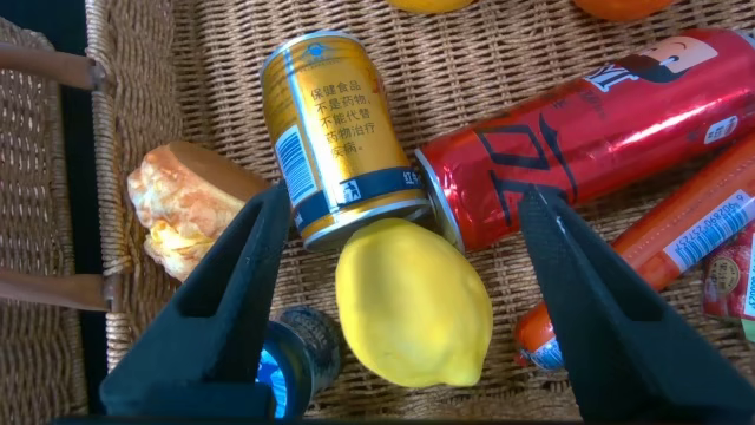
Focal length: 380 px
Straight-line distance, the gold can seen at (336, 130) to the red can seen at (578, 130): 109 millimeters.
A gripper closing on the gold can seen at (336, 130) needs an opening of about 57 millimeters.
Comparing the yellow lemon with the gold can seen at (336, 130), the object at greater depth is the gold can.
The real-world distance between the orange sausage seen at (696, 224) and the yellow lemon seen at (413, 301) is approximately 136 millimeters.
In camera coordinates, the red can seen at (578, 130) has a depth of 170 millimeters.
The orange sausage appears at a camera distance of 171 millimeters.
